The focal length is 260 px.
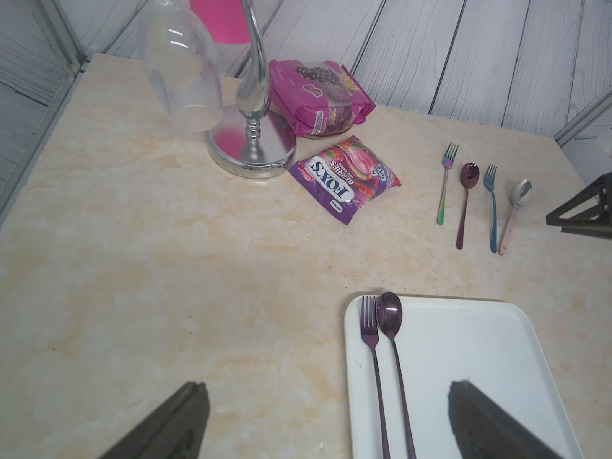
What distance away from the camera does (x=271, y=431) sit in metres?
0.258

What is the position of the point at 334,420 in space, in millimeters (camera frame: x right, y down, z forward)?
(31, 195, 272)

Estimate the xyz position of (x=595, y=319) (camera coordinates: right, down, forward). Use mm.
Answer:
(498, 144, 414)

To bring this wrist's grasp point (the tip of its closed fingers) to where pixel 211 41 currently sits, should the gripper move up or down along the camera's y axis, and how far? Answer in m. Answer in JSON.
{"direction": "up", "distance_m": 0.225}

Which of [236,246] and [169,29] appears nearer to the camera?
[169,29]

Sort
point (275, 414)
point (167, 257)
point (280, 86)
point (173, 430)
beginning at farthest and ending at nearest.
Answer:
point (280, 86) → point (167, 257) → point (275, 414) → point (173, 430)

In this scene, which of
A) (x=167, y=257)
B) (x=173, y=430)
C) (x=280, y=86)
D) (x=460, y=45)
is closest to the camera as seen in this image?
(x=173, y=430)

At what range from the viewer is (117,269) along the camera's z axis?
30.5 cm

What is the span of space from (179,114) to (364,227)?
282 mm

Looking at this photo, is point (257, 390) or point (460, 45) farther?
point (460, 45)

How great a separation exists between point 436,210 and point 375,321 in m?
0.245

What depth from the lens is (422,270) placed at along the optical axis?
388mm

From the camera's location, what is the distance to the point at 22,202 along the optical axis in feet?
1.057

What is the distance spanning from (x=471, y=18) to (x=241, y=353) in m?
0.707

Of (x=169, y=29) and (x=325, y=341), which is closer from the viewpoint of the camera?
(x=169, y=29)

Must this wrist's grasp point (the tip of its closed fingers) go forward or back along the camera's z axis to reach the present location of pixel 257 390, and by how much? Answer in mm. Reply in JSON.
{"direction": "forward", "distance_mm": 179}

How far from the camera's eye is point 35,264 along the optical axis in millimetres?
292

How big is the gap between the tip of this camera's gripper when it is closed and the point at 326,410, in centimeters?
22.6

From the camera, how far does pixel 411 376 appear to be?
0.308 meters

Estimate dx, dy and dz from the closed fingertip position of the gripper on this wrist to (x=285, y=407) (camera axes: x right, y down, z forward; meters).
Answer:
(-0.026, 0.125, 0.176)

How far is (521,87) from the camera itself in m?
0.625

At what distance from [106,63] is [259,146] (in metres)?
0.308

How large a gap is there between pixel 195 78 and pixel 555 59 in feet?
2.621

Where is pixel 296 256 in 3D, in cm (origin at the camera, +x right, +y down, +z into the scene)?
(-1.2, 3.7, 35.7)

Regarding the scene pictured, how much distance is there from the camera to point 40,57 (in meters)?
0.427

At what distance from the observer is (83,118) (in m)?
0.398

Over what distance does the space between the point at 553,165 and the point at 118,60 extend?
96.3 centimetres
